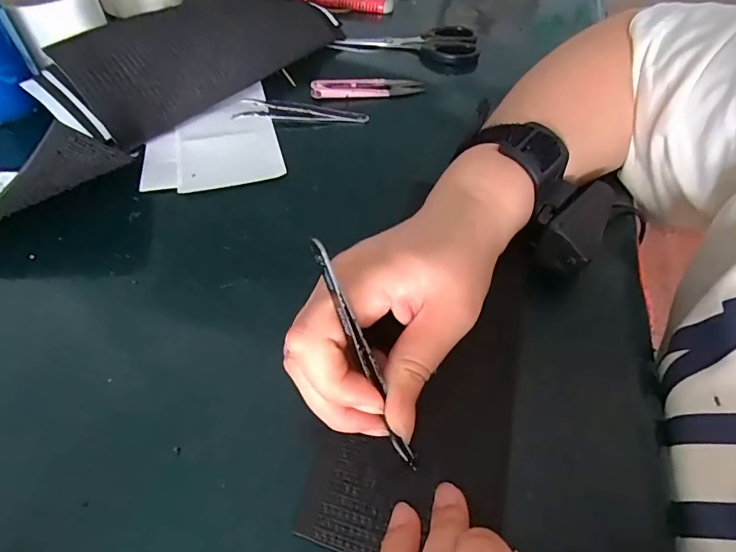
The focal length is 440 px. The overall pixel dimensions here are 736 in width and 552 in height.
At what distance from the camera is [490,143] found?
0.834 ft

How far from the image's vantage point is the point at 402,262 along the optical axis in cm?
18.9

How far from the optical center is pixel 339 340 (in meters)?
0.17

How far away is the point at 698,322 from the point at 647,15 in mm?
195

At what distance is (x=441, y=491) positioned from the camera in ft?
0.63

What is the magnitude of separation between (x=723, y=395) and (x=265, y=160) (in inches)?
12.45

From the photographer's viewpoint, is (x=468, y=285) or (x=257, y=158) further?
(x=257, y=158)

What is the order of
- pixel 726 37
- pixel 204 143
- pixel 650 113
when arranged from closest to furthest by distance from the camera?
pixel 726 37
pixel 650 113
pixel 204 143

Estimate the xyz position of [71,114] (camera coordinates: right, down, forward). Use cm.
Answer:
(-23.4, -12.7, 34.6)

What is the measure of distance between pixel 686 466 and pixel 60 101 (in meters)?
0.48

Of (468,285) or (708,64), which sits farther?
(708,64)

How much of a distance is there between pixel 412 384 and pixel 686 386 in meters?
0.14

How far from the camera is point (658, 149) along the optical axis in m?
0.27

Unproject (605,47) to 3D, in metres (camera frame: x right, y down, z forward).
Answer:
(0.161, -0.155, 0.297)

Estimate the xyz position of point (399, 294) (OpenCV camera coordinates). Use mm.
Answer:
(14, 8, 190)

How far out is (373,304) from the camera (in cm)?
18.5

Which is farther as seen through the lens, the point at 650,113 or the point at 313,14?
the point at 313,14

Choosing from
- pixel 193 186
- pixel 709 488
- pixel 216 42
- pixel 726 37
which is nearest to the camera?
pixel 709 488

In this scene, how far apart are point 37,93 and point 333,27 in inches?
10.67

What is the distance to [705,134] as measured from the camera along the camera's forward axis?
24.7 centimetres

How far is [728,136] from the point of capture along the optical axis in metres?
0.23

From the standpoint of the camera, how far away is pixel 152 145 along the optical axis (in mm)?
347

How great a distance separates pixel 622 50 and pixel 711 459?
0.25 m
